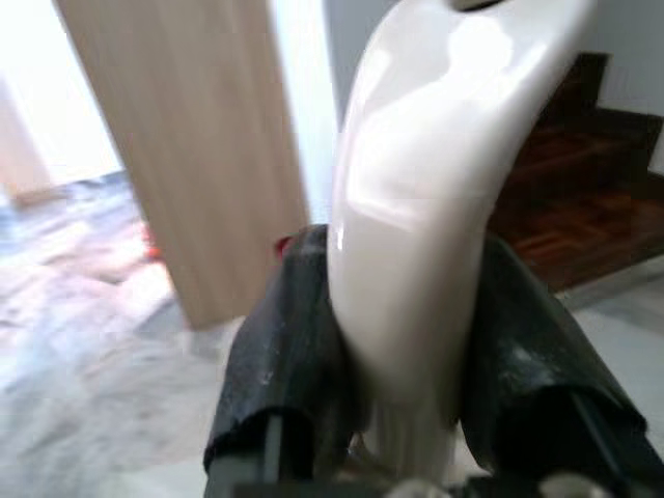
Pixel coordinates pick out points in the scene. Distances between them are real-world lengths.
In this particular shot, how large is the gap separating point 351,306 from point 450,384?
21 millimetres

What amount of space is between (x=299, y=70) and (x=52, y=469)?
3.512ft

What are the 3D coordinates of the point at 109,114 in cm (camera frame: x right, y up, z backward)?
(-52.9, 30.3, -99.9)

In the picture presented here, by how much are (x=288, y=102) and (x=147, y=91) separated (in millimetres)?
336

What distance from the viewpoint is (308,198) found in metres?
1.156

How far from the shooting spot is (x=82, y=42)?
0.928 metres

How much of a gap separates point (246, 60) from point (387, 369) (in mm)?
1090

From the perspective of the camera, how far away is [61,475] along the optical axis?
96.1 cm

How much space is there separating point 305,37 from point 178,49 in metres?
0.347

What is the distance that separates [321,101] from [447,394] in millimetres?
823

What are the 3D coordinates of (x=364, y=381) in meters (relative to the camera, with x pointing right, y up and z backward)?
(0.005, -0.022, -0.065)

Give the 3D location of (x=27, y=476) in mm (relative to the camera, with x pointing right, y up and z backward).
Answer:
(-703, -545, -974)

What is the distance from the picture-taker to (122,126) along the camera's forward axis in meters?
1.017

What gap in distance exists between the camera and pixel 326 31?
72.1 centimetres

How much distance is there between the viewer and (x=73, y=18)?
90.8 cm

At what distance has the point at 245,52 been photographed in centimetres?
101.6

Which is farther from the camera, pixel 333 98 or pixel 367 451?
pixel 333 98

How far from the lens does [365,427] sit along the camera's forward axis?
0.069m

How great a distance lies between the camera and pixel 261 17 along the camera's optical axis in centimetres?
99.2

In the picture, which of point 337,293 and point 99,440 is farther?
point 99,440
